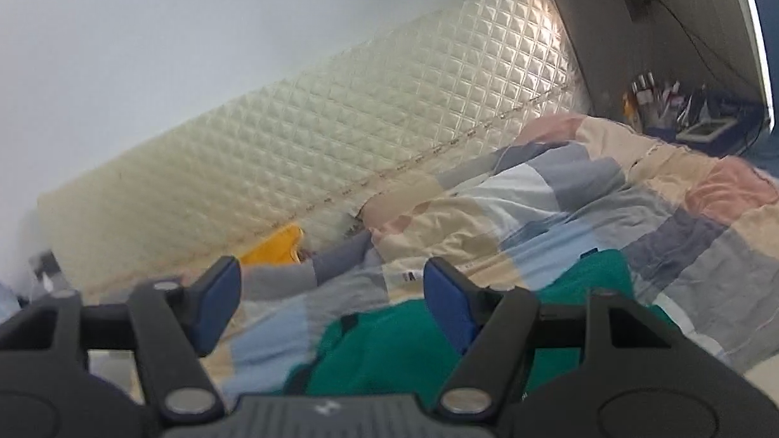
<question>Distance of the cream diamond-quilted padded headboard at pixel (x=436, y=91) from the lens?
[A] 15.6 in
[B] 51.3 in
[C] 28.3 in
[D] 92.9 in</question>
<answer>B</answer>
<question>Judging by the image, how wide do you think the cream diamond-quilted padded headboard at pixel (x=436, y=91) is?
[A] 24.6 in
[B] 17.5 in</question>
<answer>B</answer>
